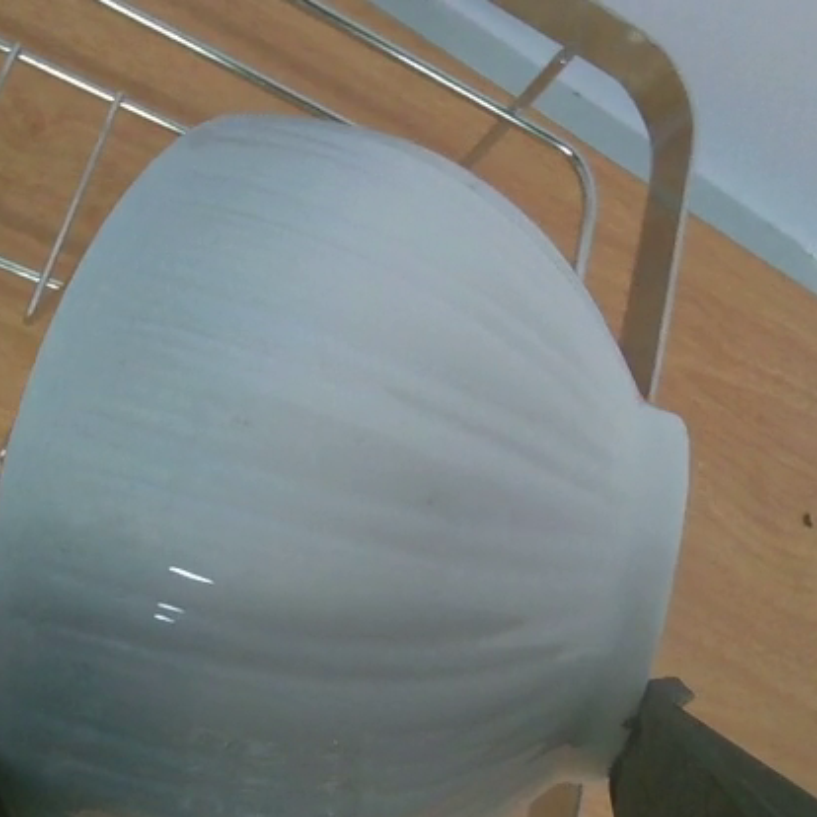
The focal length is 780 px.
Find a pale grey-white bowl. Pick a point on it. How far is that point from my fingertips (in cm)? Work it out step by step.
Where the fingertips would meet: at (319, 743), depth ≈ 9.5 cm
Pale grey-white bowl: at (320, 514), depth ≈ 7.0 cm
Ahead = object depth - fingertip depth = 7.0 - 9.5 = -2.5 cm
Right of the fingertips ≈ 0.0 cm
Down from the fingertips ≈ -3.0 cm
Total distance = √(ahead² + right² + down²) = √((-2.5)² + 0.0² + (-3.0)²) = 3.9 cm
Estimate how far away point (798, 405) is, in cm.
34.2
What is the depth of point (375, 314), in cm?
7.4
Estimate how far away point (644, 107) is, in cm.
18.0
